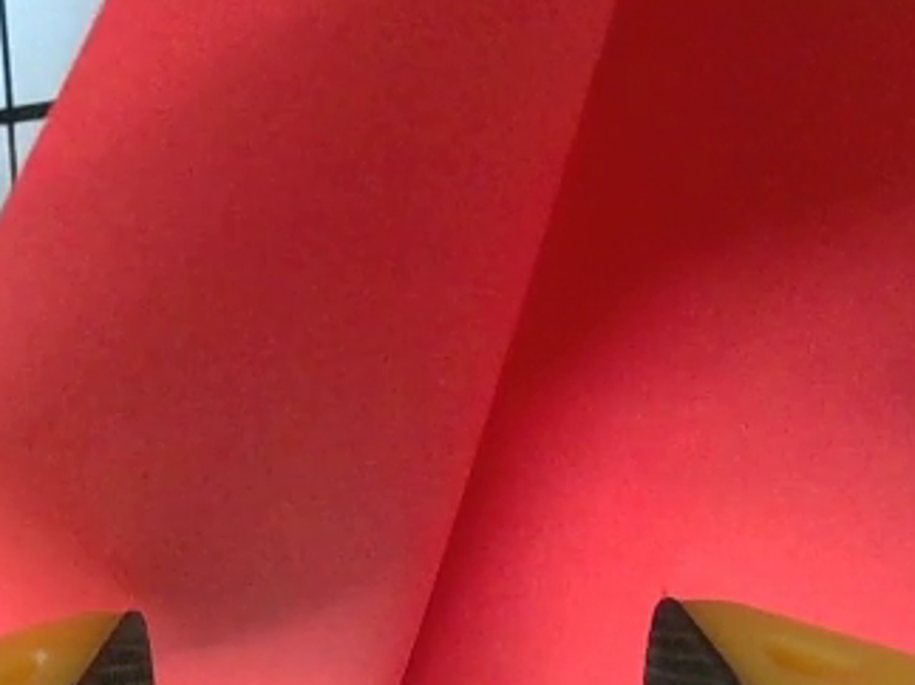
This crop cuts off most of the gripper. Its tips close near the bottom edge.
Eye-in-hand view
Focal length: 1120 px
Say the move that gets the fingers lined up with the layered red paper located at (664, 128). (Unit: meters) Round it. Just the number. Count left and down as positive. -> (-0.03, -0.03)
Forward gap along the tool axis between gripper tips and the layered red paper located at (664, 128) in meters? Round it. Just the number. -> 0.06
